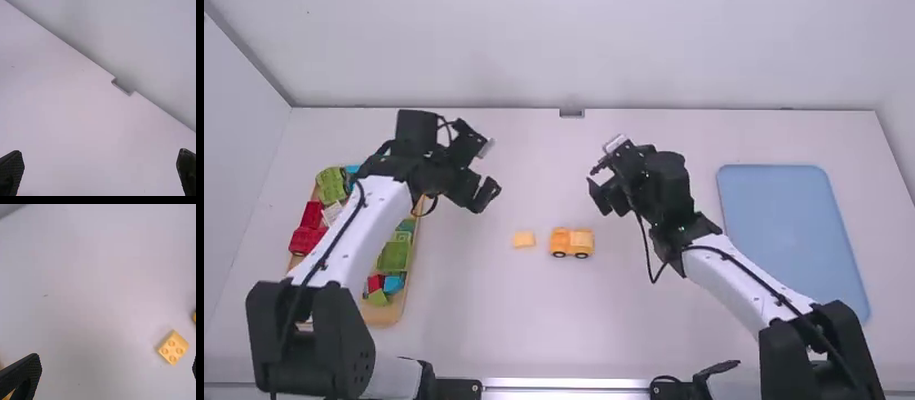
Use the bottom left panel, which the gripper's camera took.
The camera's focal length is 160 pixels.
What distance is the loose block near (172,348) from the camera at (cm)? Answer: The camera is 24.8 centimeters from the loose block near (172,348).
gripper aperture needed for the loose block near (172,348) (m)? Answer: I'd estimate 0.045 meters.
